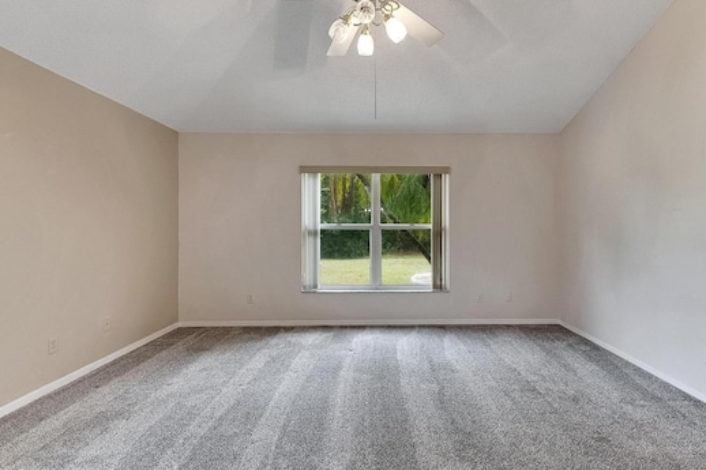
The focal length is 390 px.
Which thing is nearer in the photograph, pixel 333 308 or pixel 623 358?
pixel 623 358

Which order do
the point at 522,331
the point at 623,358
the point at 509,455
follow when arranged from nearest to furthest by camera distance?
1. the point at 509,455
2. the point at 623,358
3. the point at 522,331

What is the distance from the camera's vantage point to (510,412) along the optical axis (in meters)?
2.44

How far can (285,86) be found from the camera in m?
3.66

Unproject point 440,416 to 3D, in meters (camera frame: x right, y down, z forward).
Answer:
(0.55, 1.11, 2.42)

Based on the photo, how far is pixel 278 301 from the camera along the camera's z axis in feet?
15.3

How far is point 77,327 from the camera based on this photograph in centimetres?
323

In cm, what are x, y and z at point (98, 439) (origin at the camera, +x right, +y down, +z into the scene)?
(-138, 111, 231)

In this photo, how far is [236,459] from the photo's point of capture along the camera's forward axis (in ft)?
6.78

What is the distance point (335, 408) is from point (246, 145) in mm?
3164

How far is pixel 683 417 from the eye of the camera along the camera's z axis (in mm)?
2272

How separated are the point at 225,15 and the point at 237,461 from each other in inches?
108

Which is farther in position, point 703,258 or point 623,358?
point 623,358

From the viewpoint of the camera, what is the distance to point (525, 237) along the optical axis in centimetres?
444

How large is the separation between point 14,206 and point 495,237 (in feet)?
13.8

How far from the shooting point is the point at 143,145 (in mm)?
4010

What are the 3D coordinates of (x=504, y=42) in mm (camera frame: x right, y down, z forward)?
(1207, -1522, 2974)

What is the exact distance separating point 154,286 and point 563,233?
4446 millimetres

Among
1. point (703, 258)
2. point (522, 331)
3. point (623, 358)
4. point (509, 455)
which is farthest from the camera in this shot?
point (522, 331)

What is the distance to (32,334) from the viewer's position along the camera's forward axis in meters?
2.84

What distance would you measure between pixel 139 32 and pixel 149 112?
4.24ft

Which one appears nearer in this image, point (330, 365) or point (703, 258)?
point (703, 258)

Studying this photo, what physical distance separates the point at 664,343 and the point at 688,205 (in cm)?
106
